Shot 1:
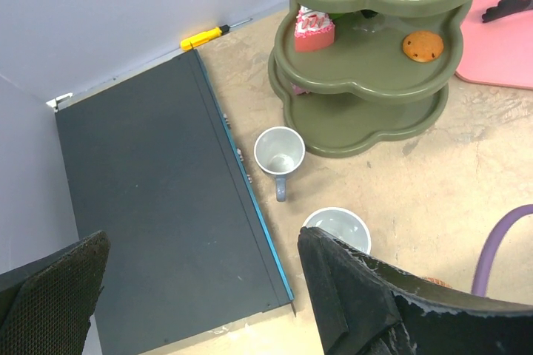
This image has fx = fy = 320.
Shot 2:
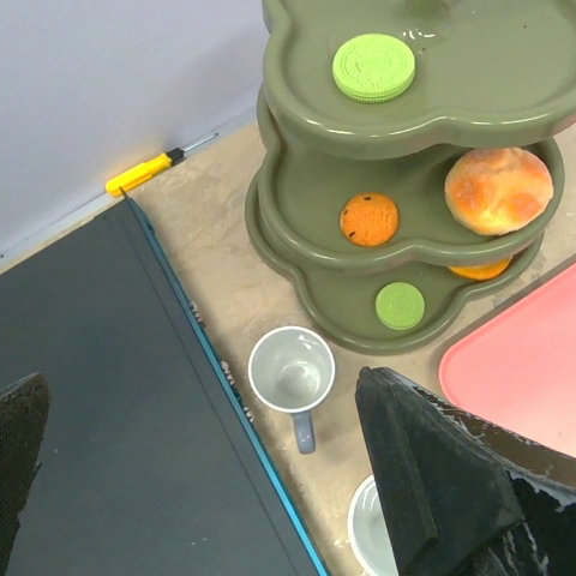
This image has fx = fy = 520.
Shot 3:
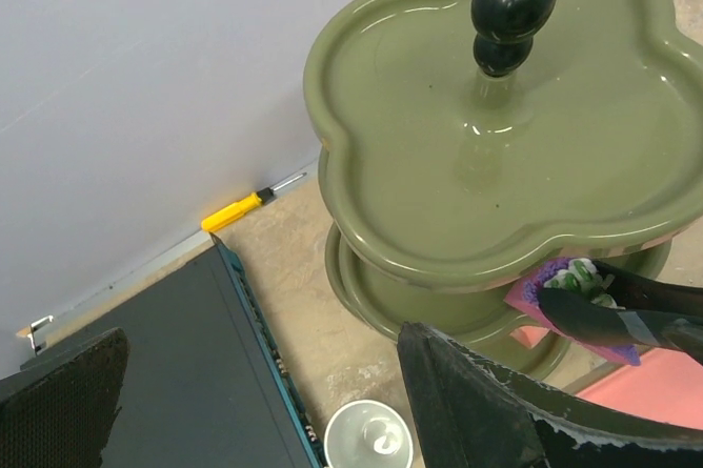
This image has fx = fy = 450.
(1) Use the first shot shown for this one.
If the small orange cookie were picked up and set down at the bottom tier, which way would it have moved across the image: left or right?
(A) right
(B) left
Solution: B
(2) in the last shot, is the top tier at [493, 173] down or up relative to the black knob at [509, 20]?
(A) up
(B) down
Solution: B
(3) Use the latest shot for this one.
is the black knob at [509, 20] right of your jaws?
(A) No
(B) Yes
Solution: B
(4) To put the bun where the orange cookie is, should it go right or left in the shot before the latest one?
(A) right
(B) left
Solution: B
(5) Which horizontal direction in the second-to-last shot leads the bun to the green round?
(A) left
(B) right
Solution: A
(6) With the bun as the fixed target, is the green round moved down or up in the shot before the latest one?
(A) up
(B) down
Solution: B
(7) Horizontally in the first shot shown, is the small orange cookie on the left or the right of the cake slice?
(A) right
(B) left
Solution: A
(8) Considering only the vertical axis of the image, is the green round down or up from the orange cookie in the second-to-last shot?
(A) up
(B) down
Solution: A
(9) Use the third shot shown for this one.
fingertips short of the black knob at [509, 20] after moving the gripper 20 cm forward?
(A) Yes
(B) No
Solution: B
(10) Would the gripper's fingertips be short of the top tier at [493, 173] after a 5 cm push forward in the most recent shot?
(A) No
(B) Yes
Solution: B
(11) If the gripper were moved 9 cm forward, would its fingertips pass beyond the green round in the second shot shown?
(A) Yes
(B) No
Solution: B
